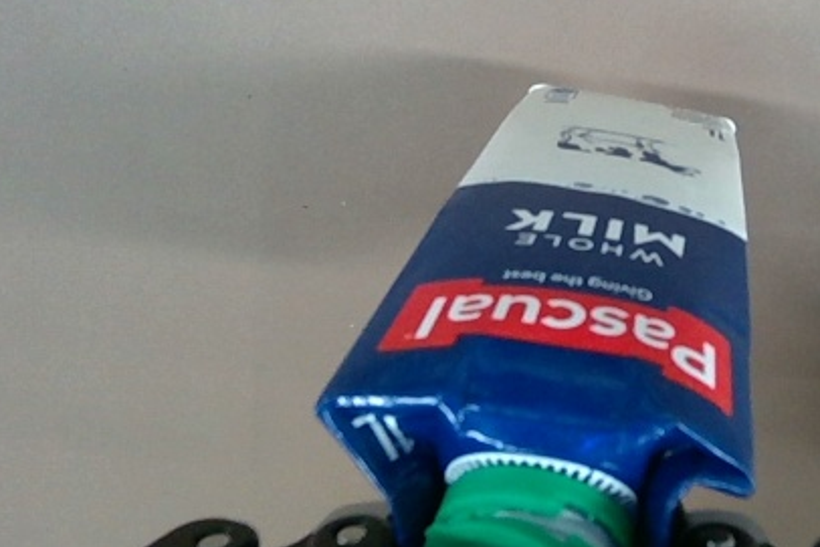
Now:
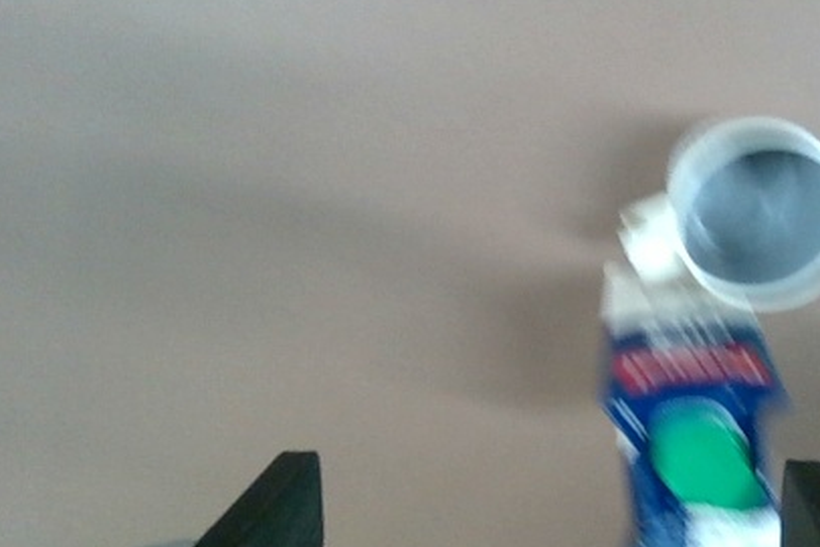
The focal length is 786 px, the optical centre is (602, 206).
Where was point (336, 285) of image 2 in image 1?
hidden
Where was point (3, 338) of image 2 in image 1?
hidden
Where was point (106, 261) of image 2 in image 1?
[297, 454]
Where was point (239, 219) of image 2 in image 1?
hidden
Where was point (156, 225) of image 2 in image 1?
hidden
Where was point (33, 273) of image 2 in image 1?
[217, 472]
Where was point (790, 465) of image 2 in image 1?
on the gripper
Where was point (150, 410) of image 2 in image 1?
out of view
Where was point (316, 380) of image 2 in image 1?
hidden
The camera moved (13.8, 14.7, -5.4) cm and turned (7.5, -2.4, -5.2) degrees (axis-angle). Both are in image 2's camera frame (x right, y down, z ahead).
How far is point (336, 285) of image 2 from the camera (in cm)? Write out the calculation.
Match in image 1: hidden, so can't triangulate
Estimated depth ≈ 47.2 cm
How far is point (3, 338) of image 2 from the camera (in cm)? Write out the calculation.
Match in image 1: hidden, so can't triangulate
Estimated depth ≈ 49.0 cm
